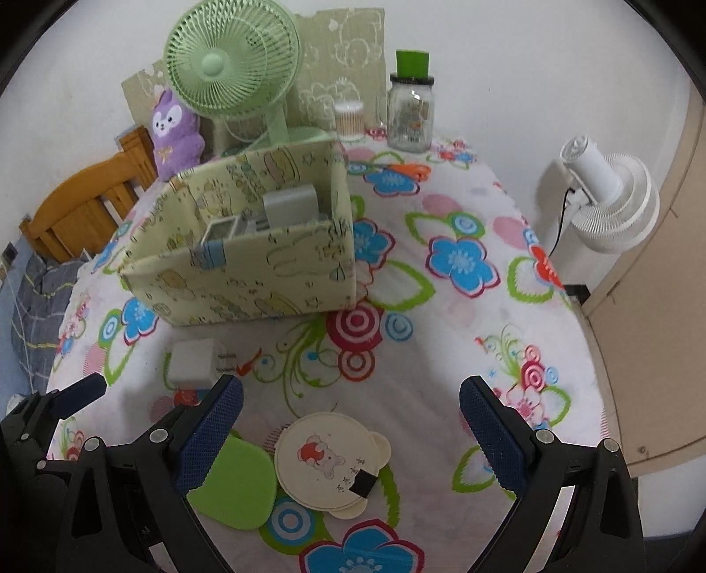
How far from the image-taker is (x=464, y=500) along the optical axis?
0.14 meters

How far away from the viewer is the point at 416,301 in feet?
0.79

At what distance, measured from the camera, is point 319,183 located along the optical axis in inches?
11.00

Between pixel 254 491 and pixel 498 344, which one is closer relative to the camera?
pixel 254 491

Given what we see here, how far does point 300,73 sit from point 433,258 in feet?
1.52

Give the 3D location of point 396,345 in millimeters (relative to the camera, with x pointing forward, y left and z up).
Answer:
(219, -38, -36)

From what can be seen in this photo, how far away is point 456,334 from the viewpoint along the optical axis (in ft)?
0.72

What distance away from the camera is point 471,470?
15.6 cm

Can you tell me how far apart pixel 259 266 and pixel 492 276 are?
221mm

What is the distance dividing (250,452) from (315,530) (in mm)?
76

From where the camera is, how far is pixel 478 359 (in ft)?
0.67

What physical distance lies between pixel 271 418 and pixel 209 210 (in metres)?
0.25

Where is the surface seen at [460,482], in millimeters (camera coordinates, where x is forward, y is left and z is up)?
(152, -79, -130)

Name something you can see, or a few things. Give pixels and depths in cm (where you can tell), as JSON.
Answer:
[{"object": "adapter", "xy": [193, 361], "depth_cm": 19.4}, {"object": "green desk fan", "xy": [232, 60]}, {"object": "white floor fan", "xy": [610, 198]}, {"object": "cotton-swab tub", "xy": [348, 120], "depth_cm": 41.6}, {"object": "round cream bear case", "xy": [328, 459], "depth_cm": 16.4}, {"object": "green-lidded jar", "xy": [410, 105], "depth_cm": 33.9}]

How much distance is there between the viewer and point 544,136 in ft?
1.50

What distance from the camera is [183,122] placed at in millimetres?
371

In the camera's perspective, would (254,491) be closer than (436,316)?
Yes
